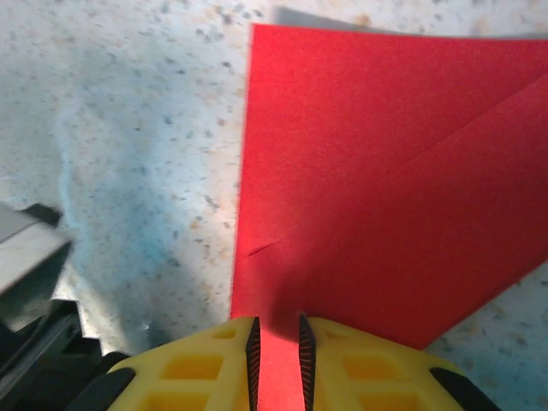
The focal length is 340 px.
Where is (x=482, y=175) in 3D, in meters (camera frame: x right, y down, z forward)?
(0.038, -0.006, 0.061)

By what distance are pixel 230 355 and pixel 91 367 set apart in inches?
3.17

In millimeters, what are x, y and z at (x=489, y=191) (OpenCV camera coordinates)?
(39, -3, 61)

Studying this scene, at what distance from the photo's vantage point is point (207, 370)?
0.231ft

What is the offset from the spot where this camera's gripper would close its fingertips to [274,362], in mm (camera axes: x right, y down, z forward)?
(-2, 13, 10)

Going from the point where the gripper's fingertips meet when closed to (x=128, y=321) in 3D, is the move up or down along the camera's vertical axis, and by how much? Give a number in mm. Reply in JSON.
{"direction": "down", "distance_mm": 22}

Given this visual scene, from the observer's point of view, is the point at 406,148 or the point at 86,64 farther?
the point at 86,64

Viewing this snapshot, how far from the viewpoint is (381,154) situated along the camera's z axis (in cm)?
7.2

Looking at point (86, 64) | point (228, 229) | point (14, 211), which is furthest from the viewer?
point (86, 64)

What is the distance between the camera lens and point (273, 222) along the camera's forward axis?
94 mm

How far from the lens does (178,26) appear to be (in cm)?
10.5

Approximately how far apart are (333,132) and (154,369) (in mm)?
62

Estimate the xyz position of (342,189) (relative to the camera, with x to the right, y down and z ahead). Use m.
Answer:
(0.016, -0.005, 0.079)

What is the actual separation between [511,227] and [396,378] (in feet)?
0.115

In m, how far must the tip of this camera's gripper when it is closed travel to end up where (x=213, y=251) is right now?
0.038

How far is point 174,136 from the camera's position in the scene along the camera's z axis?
0.383ft

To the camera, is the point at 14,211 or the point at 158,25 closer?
the point at 14,211

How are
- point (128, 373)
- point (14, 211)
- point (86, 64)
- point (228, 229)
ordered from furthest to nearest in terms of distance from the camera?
1. point (86, 64)
2. point (228, 229)
3. point (14, 211)
4. point (128, 373)

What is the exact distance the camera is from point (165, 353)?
69mm

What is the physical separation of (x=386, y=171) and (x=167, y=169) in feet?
0.268

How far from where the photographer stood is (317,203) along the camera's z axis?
0.084 m

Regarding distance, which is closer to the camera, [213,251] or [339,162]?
[339,162]

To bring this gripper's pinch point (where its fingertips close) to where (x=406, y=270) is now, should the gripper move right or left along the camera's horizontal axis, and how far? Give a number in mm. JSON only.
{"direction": "right", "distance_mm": 27}

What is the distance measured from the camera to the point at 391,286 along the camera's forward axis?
76 mm

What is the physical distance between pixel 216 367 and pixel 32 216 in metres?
0.073

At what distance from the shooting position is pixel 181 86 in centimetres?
11.0

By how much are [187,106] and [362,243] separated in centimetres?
7.2
